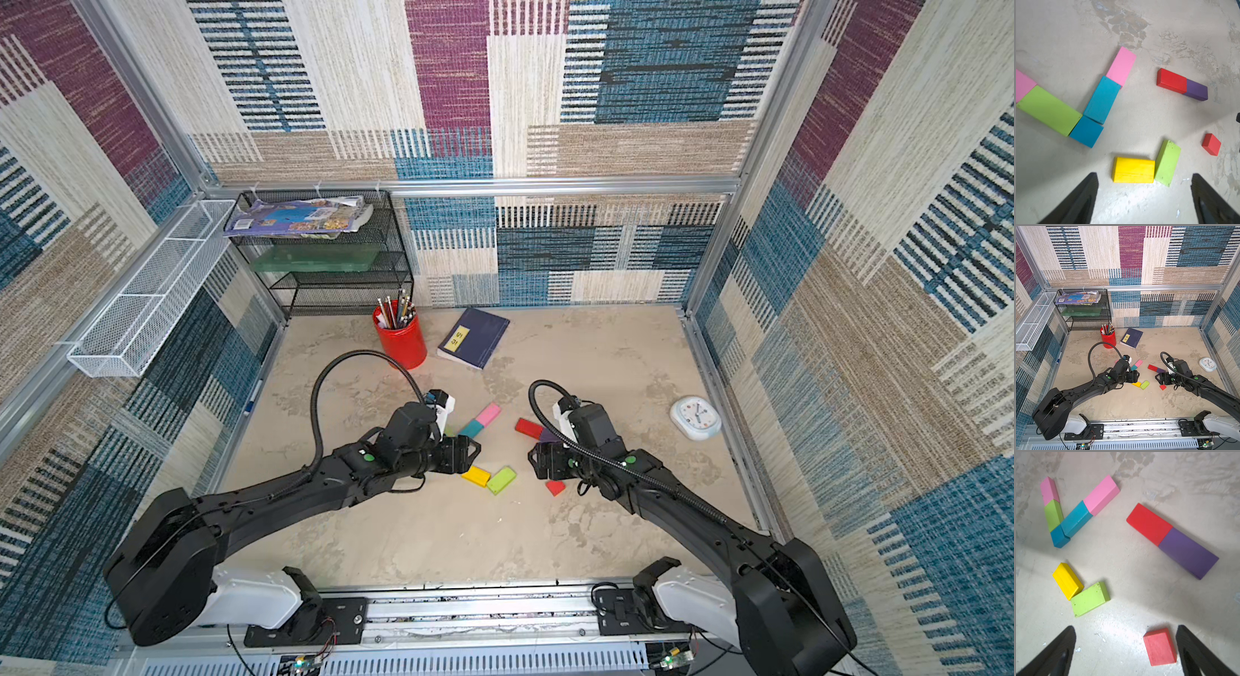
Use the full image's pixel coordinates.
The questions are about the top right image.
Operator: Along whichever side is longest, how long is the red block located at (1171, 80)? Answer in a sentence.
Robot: It's about 6.2 centimetres long.
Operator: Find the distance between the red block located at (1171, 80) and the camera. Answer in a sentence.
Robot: I'd say 23.4 centimetres.
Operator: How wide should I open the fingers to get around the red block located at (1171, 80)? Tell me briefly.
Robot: Around 3.2 centimetres across.
